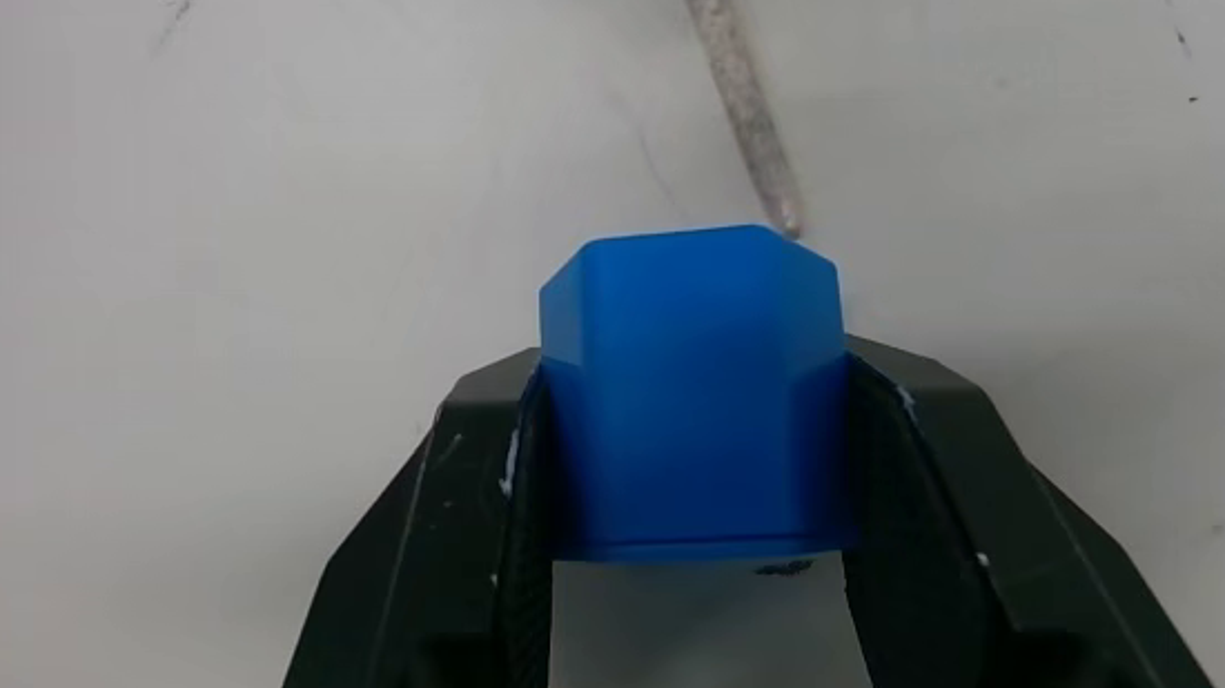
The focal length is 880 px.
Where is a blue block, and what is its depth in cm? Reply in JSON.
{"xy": [696, 346], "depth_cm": 7.8}
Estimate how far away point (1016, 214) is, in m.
0.107
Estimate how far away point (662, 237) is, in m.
0.080
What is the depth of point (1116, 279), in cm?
10.3
